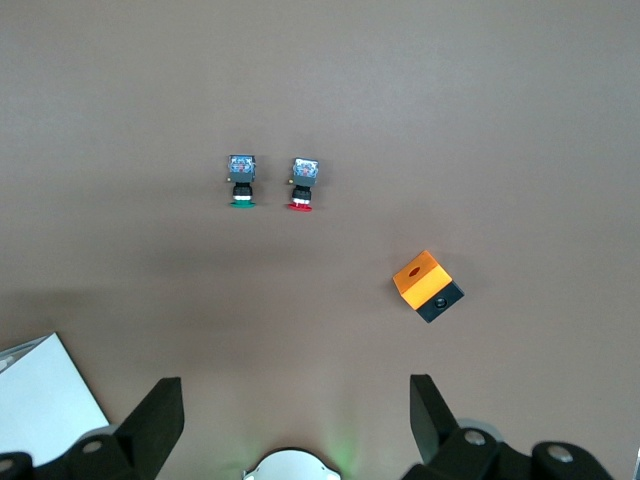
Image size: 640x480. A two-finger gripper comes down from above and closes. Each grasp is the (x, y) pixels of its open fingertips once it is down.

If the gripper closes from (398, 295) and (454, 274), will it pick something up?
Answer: Yes

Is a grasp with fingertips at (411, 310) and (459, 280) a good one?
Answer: Yes

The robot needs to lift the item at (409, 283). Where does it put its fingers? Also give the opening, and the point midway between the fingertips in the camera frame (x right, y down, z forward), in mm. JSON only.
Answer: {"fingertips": [[405, 305], [451, 267]], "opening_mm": 90, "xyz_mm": [162, 70, 594]}

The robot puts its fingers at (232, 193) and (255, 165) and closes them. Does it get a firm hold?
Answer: No

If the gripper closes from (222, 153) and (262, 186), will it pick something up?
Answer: Yes

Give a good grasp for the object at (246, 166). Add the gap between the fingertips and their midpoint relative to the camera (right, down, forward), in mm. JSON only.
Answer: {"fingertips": [[225, 178], [262, 181]], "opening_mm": 56, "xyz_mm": [-119, -93, 586]}

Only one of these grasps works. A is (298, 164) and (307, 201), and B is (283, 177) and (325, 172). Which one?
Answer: B

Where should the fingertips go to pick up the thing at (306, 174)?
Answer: [[284, 180], [321, 186]]

